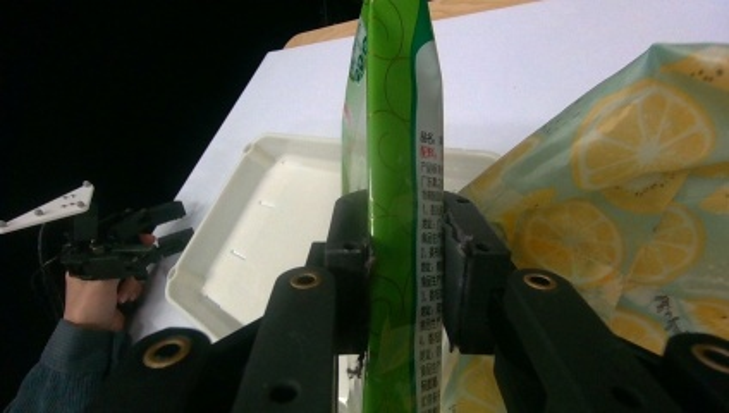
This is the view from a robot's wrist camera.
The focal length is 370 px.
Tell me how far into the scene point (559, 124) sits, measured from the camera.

14.3 cm

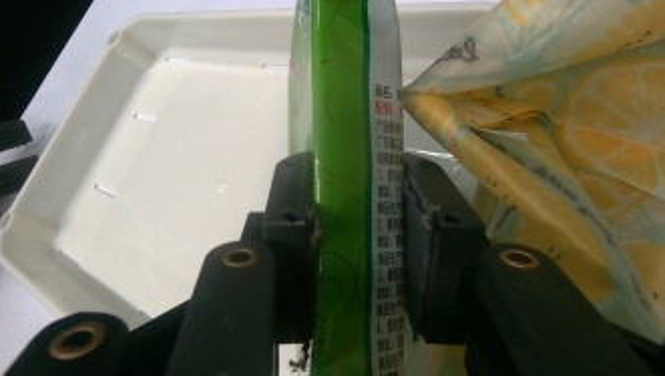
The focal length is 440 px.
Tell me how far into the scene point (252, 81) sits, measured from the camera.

29.9 cm

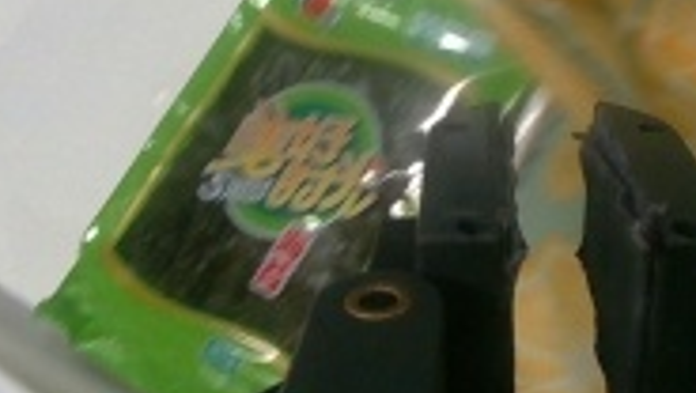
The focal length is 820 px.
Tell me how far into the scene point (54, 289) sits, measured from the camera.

30.6 cm

